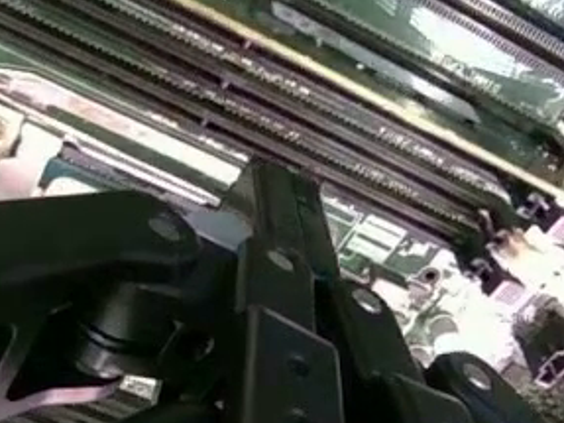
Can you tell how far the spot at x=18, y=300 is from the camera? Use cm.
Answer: 8.8 centimetres.
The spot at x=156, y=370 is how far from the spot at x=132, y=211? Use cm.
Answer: 2.3 centimetres.
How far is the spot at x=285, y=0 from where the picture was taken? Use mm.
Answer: 157 millimetres.
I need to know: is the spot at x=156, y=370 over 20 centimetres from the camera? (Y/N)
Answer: N.
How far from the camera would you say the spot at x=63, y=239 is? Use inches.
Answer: 3.8 inches.
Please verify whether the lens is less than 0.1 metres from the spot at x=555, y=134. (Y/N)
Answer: N.
